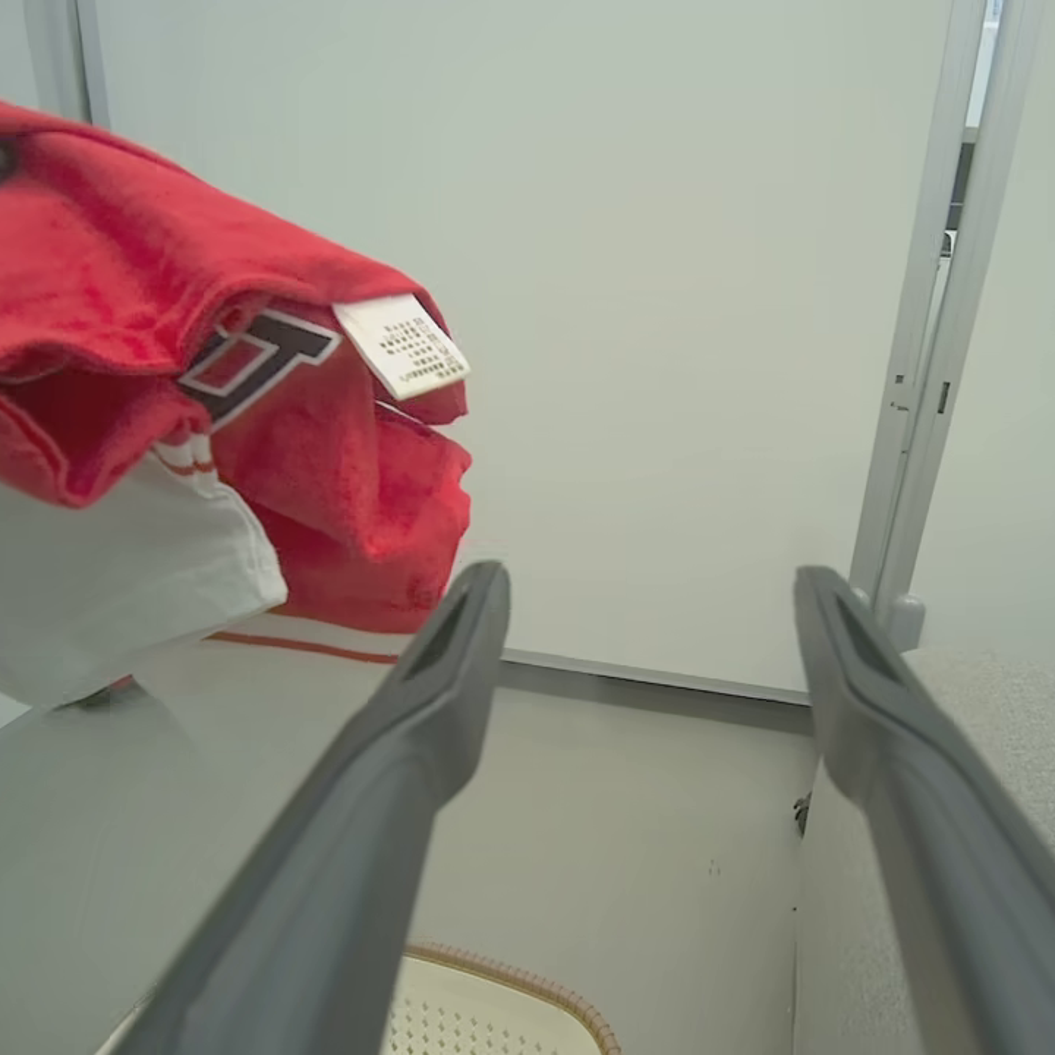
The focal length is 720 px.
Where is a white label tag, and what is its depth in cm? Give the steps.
Location: (413, 356)
Edge pixels: (374, 301), (435, 388)
Size in pixels = √((435 - 374)² + (388 - 301)²) = 106 px
Actual size ≈ 3.0 cm
Distance from the camera = focal length × actual size / size in pixels = 720 × 3.0 / 106 = 20.4 cm
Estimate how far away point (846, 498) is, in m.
0.85
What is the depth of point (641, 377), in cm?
85.2
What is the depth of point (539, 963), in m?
0.65
